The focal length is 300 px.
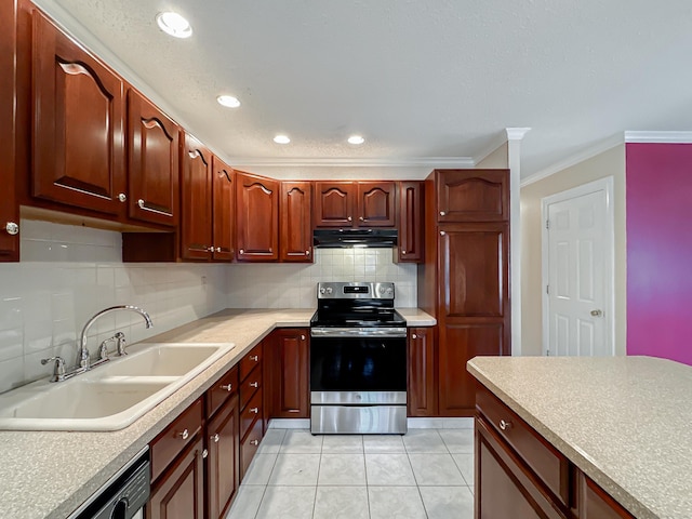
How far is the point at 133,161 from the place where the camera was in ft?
4.17

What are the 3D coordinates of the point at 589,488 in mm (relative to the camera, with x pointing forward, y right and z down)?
(697, 560, 525)

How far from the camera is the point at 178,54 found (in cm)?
151

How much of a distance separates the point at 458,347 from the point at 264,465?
1662 millimetres

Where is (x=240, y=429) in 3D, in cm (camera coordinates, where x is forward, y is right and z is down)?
(173, -60, 97)

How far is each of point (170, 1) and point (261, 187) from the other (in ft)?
5.10

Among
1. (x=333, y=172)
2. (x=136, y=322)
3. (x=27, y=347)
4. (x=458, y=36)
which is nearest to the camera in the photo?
(x=27, y=347)

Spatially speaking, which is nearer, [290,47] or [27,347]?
[27,347]

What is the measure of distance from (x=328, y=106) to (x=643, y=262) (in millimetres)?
2750

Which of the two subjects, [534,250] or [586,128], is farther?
[534,250]

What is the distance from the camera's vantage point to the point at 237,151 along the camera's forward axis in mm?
2869

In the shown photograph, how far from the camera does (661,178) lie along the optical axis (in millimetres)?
2432

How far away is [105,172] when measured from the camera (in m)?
1.11

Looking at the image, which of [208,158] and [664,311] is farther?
[664,311]

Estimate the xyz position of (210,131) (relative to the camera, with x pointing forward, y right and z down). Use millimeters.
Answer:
(2408, -1076, -1016)

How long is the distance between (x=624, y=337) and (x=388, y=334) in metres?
1.93

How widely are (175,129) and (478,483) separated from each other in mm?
2239

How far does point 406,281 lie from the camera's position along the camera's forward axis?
3.10 meters

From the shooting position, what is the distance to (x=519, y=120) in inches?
87.9

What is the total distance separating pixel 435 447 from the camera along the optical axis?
2271mm

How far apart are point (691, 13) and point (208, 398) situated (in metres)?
2.61

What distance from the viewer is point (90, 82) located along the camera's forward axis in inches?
41.6

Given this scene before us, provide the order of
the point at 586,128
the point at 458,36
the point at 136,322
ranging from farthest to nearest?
1. the point at 586,128
2. the point at 136,322
3. the point at 458,36
